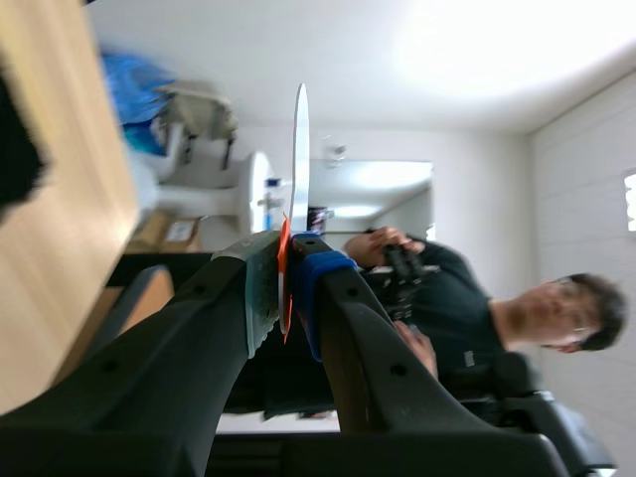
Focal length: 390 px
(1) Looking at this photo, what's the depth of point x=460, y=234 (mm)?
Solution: Approximately 2534 mm.
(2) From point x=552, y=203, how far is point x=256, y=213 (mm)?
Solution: 1768 mm or so.
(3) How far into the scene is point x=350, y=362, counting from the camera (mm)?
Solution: It's about 74 mm away.
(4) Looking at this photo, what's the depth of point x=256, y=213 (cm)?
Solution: About 229.1 cm.
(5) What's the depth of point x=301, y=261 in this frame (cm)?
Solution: 10.9 cm, roughly.
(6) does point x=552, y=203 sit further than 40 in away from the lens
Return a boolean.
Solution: true
